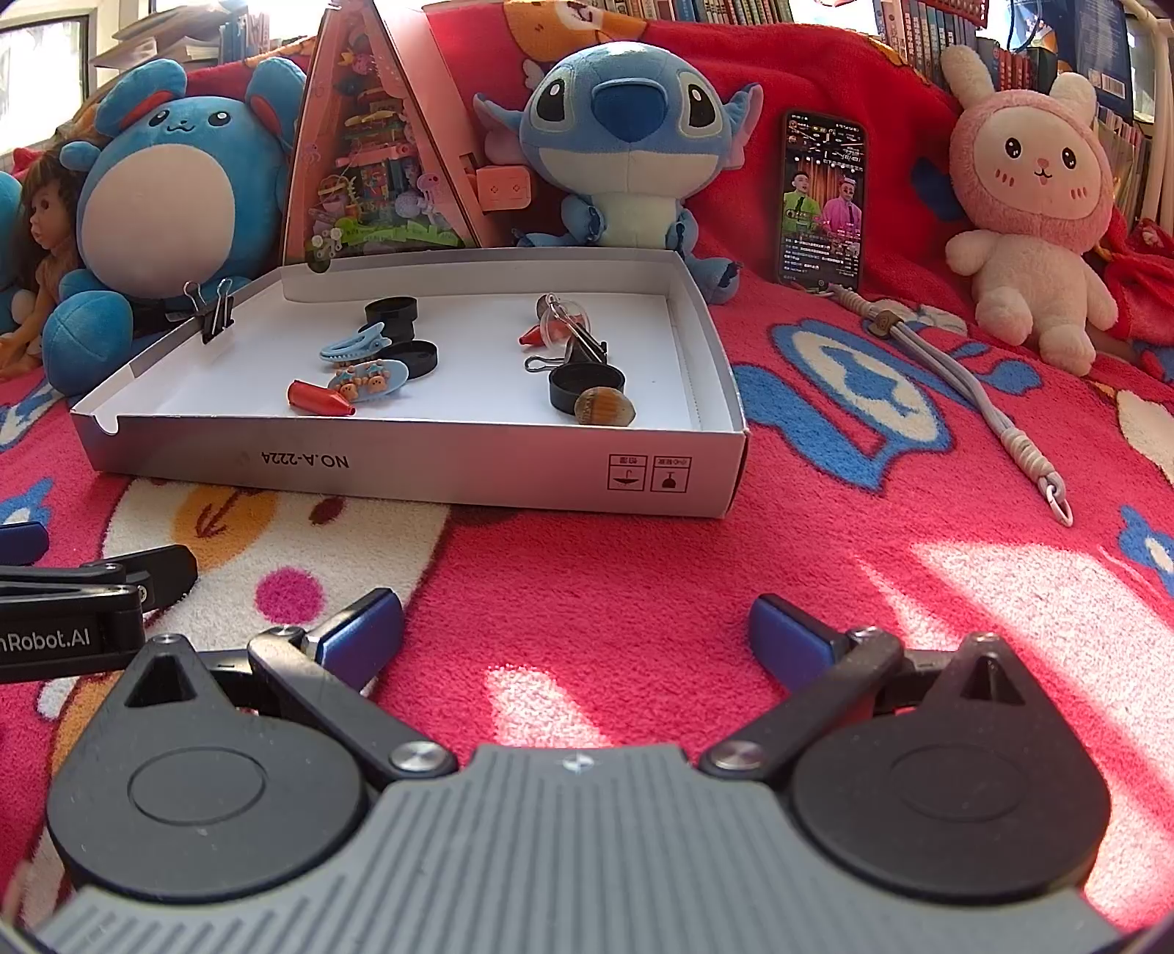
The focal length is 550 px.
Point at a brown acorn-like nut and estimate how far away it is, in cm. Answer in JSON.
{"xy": [601, 405], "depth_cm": 21.0}
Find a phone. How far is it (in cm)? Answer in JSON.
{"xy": [821, 210], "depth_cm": 38.5}
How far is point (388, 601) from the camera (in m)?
0.129
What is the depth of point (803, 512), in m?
0.185
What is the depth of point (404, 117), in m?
0.309
